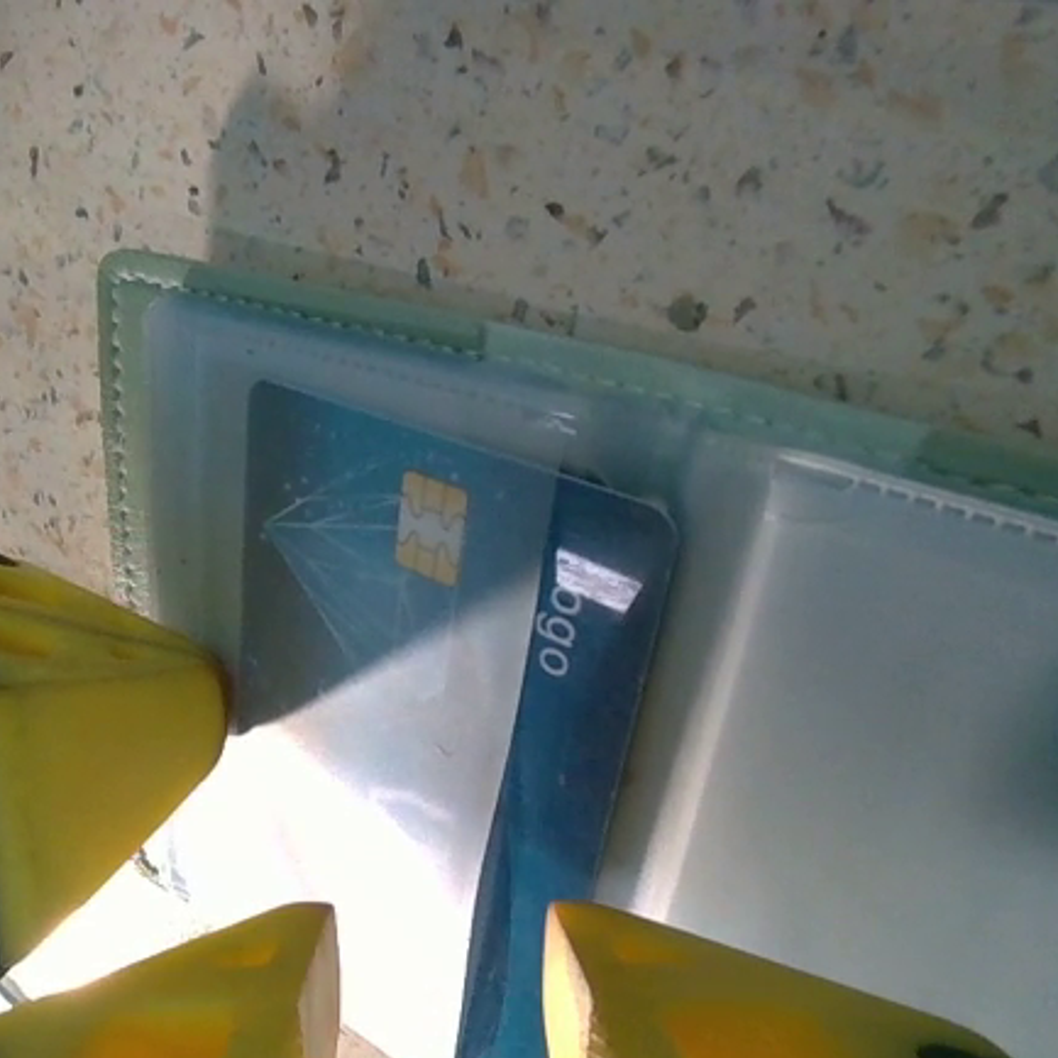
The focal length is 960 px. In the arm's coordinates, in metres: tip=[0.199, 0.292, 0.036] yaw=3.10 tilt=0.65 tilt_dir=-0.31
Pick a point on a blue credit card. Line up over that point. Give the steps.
Blue credit card: pixel (609, 550)
Where the gripper would land: (541, 862)
Gap right in the picture ≈ 0.007 m
Gap up in the picture ≈ 0.037 m
Picture right, in the arm's axes = (cos(yaw), sin(yaw)) = (cos(3.10), sin(3.10)) = (-0.999, 0.042)
Picture up, in the arm's axes = (-sin(yaw), cos(yaw)) = (-0.042, -0.999)
Move = gap right * picture right + gap up * picture up = 0.007 * (-0.999, 0.042) + 0.037 * (-0.042, -0.999) = (-0.009, -0.037) m
Goal = tip + move = (0.199, 0.292) + (-0.009, -0.037) = (0.190, 0.255) m
Distance to move = sqrt((-0.009)^2 + (-0.037)^2) = 0.038 m
Lined up to begin with (within 0.02 m)? 0.038 >= 0.02, so no
